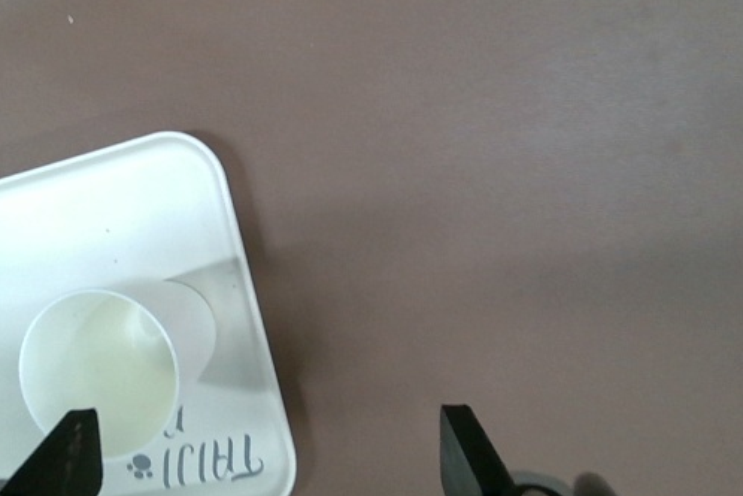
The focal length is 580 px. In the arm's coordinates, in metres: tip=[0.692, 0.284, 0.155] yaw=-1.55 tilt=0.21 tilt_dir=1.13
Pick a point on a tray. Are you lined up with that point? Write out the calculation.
Tray: pixel (133, 211)
Where the gripper would land: (340, 307)
Gap right in the picture ≈ -0.119 m
Gap up in the picture ≈ 0.054 m
Picture right, in the arm's axes = (cos(yaw), sin(yaw)) = (cos(-1.55), sin(-1.55)) = (0.021, -1.000)
Picture up, in the arm's axes = (-sin(yaw), cos(yaw)) = (1.000, 0.021)
Move = gap right × picture right + gap up × picture up = -0.119 × (0.021, -1.000) + 0.054 × (1.000, 0.021) = (0.052, 0.120) m
New position = tip + move = (0.692, 0.284) + (0.052, 0.120) = (0.744, 0.404) m
Distance to move = √(0.052² + 0.120²) = 0.131 m
Lined up (within 0.02 m)? 0.131 ≥ 0.02, so no
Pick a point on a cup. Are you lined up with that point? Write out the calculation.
Cup: pixel (100, 351)
Where the gripper would land: (340, 307)
Gap right in the picture ≈ -0.136 m
Gap up in the picture ≈ -0.025 m
Picture right, in the arm's axes = (cos(yaw), sin(yaw)) = (cos(-1.55), sin(-1.55)) = (0.021, -1.000)
Picture up, in the arm's axes = (-sin(yaw), cos(yaw)) = (1.000, 0.021)
Move = gap right × picture right + gap up × picture up = -0.136 × (0.021, -1.000) + (-0.025) × (1.000, 0.021) = (-0.028, 0.135) m
New position = tip + move = (0.692, 0.284) + (-0.028, 0.135) = (0.664, 0.419) m
Distance to move = √((-0.028)² + 0.135²) = 0.138 m
Lined up (within 0.02 m)? 0.138 ≥ 0.02, so no
